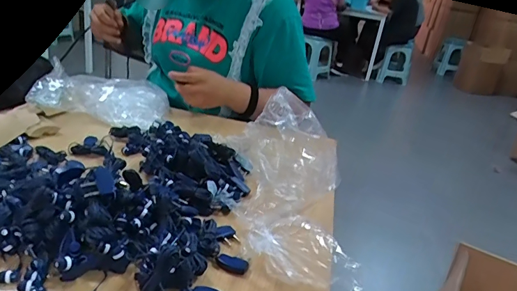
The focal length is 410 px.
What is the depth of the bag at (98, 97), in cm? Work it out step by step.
Edges: (37, 80), (167, 113)
Physical size: about 27.3 cm
Size in the image = sqrt((167 - 37)^2 + (113 - 80)^2) = 134 px
Depth = focal length * physical size / size in the image = 410 * 27.3 / 134 = 83.5 cm
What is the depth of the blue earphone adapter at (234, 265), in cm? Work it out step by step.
Edges: (215, 259), (248, 268)
Physical size: about 3.8 cm
Size in the image = sqrt((248 - 215)^2 + (268 - 259)^2) = 34 px
Depth = focal length * physical size / size in the image = 410 * 3.8 / 34 = 45.8 cm
